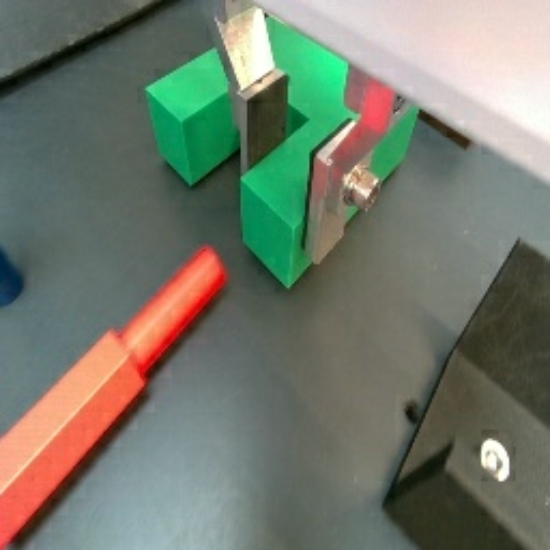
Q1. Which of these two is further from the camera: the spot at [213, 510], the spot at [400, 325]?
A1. The spot at [400, 325] is deeper.

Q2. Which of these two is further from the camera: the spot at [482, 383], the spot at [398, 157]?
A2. The spot at [398, 157] is deeper.

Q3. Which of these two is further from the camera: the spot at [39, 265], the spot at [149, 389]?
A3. The spot at [39, 265] is deeper.

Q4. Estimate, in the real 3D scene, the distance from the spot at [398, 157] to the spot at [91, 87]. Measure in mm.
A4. Around 198 mm, point to point.

